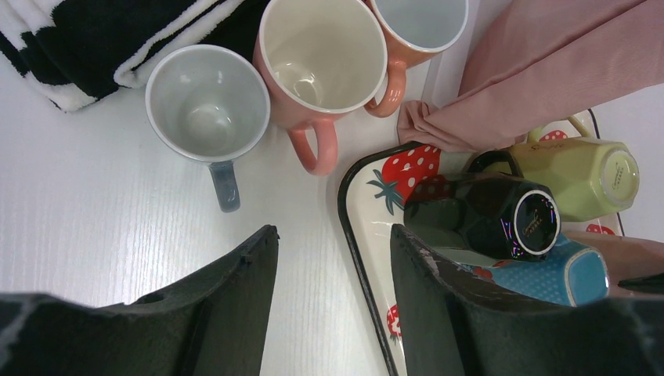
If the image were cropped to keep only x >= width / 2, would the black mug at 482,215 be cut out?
no

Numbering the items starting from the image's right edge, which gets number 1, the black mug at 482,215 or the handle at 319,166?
the black mug

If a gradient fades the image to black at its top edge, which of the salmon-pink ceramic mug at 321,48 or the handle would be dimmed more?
the salmon-pink ceramic mug

